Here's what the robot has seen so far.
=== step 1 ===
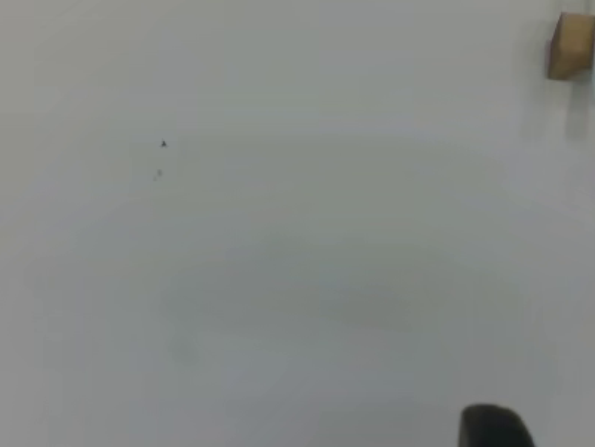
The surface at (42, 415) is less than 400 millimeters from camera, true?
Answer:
No
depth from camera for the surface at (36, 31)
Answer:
608 millimeters
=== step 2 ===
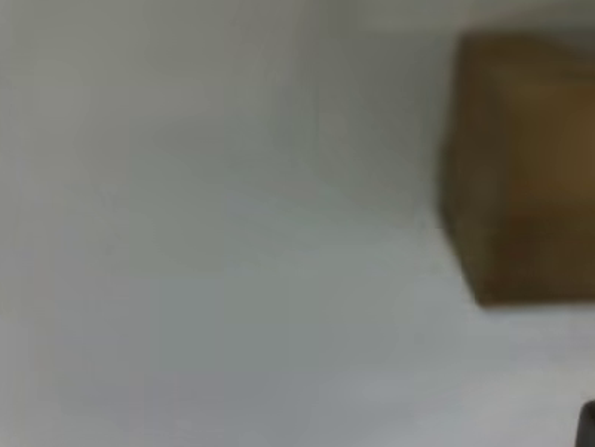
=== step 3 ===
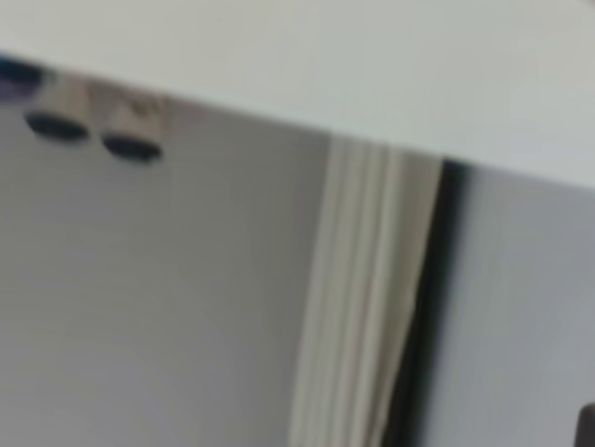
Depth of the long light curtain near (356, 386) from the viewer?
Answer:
1218 millimeters
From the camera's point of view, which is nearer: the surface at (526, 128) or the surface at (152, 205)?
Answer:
The surface at (526, 128)
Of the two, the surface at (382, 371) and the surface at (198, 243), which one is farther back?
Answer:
The surface at (198, 243)
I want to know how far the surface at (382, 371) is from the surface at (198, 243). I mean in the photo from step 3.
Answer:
431 millimeters
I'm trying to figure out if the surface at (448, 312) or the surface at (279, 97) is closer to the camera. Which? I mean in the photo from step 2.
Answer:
The surface at (279, 97)
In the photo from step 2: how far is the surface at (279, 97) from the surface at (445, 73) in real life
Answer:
26 millimeters
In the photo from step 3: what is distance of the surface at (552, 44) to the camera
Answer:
360 millimeters
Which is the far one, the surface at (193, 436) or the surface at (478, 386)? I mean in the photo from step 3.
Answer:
The surface at (193, 436)
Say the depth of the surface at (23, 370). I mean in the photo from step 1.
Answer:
498 millimeters
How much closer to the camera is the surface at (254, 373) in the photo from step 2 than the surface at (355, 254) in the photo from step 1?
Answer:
360 millimeters
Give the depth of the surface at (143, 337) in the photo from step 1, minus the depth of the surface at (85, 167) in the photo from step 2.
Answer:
361 millimeters
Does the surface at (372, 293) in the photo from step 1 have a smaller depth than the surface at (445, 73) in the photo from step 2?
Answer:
No
